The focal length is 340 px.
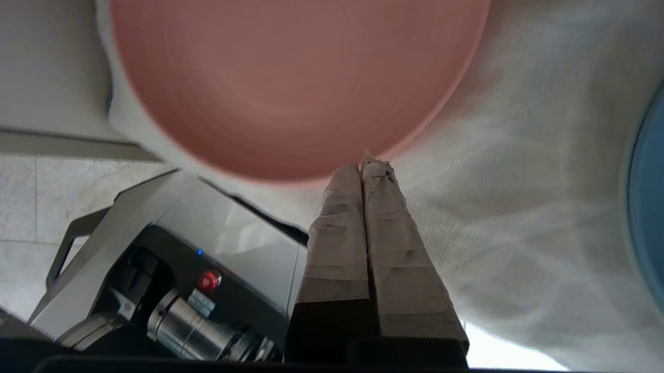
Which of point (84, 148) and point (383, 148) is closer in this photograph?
point (383, 148)

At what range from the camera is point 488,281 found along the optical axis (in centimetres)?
18.0

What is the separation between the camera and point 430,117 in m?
0.16

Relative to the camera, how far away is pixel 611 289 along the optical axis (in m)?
0.15

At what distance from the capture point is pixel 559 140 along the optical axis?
0.517 ft

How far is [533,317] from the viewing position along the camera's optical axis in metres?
0.17

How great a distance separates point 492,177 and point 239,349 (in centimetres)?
50.7

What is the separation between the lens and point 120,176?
33.13 inches

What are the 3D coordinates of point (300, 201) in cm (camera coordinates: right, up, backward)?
(-2.0, -0.8, -20.1)

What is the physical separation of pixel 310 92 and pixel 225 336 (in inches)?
19.06

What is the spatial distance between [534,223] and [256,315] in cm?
39.4

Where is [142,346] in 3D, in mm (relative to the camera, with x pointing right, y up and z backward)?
(-255, -210, -439)

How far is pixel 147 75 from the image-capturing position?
19.0 centimetres

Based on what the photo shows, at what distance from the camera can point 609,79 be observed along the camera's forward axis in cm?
14.8

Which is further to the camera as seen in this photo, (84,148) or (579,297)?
(84,148)

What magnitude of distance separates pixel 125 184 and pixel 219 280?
1.751 feet

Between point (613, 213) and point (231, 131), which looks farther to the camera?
point (231, 131)

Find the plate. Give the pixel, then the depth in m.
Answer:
[295,83], 0.192 m
